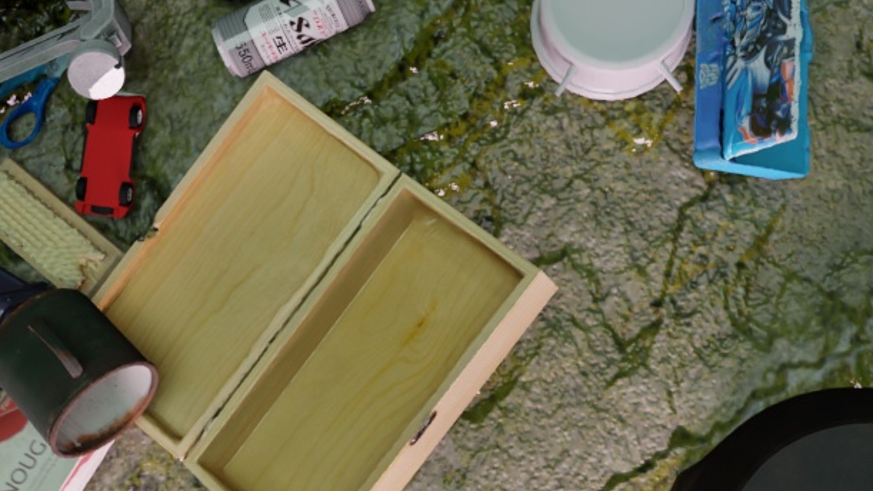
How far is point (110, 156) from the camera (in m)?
0.910
